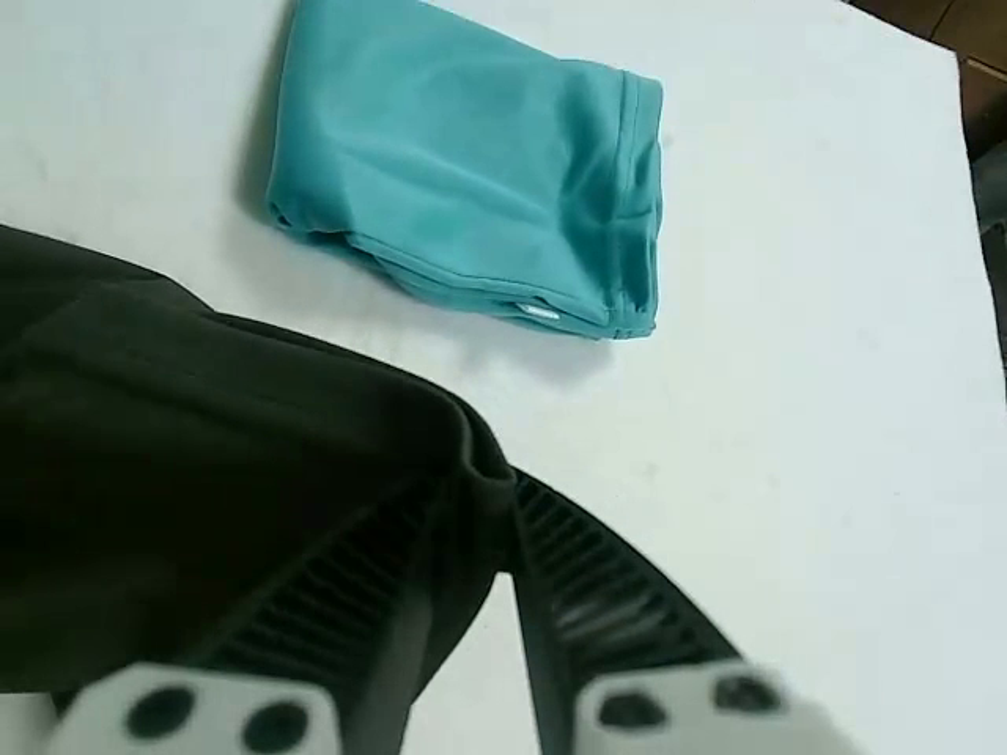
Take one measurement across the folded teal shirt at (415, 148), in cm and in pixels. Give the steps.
True size ≈ 15.6 cm
Endpoints: (275, 117), (662, 205)
Apparent size = √((662 - 275)² + (205 - 117)²) = 397 px
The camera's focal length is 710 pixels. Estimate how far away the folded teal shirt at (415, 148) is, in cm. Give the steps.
Depth = focal length × true size / apparent size = 710 × 15.6 / 397 = 27.9 cm
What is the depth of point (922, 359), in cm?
41.2
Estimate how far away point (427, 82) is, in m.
0.291
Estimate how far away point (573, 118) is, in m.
0.309
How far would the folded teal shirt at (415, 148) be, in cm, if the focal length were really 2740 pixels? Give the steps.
Depth = focal length × true size / apparent size = 2740 × 15.6 / 397 = 107.7 cm
